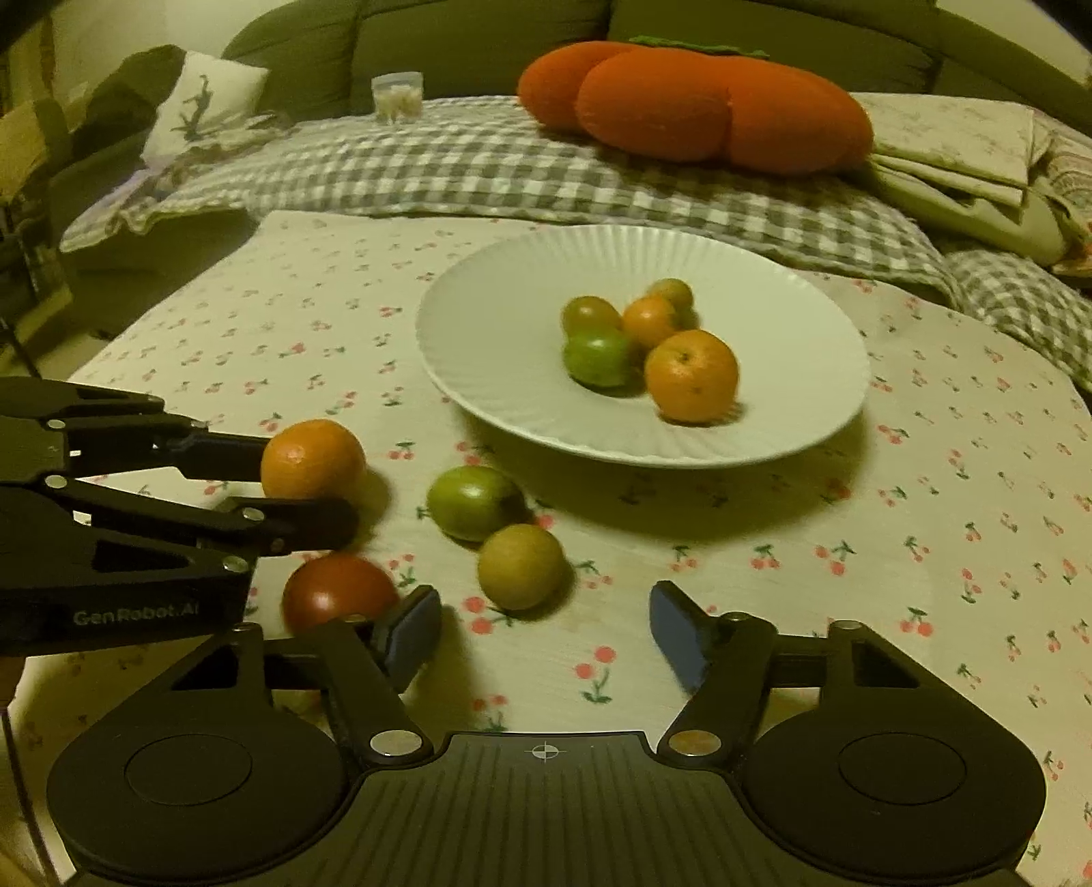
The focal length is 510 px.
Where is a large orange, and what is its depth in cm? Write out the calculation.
Pixel: (691, 374)
Opposite edges: (644, 376), (738, 376)
Size in the image = 738 - 644 = 94 px
Real size ≈ 3.6 cm
Distance = focal length × real size / size in the image = 510 × 3.6 / 94 = 19.5 cm
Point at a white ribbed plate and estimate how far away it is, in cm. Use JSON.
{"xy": [491, 337], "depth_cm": 23.4}
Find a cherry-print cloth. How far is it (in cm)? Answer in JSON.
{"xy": [938, 522], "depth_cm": 17.8}
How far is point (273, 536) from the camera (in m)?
0.139
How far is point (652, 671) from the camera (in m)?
0.144
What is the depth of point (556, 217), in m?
0.377
